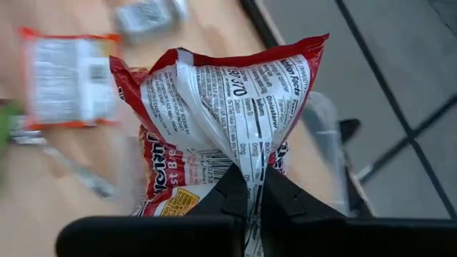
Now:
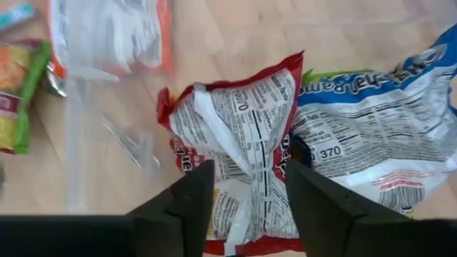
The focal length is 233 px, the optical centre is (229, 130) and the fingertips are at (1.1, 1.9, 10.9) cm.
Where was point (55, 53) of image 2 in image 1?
[31, 108]
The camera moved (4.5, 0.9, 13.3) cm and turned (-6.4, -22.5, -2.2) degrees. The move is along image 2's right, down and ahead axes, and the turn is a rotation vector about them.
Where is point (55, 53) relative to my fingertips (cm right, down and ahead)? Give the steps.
In image 1: (31, 108)
Lens distortion: small
Without the rotation = (31, 108) rotated by (6.4, 22.5, 2.2) degrees = (153, 84)
Shift in x = 153 - 55 = 98 px
Pixels from centre = 153 - 229 = -76 px
Depth = (focal length × move right - pixels from centre × move ahead) / shift = (233 × 4.5 - (-76) × 13.3) / 98 = (1048.5 - (-1010.8)) / 98 = 2059.3 / 98 = 21.0 cm
Right of the camera ≈ -15.9 cm
Down from the camera ≈ -7.0 cm
From the fingertips = (right, down, depth) - fingertips = (-15.9, -7.0, 21.0) - (1.1, 1.9, 10.9) = (-17.0, -8.9, 10.1) cm
Between the fingers? no
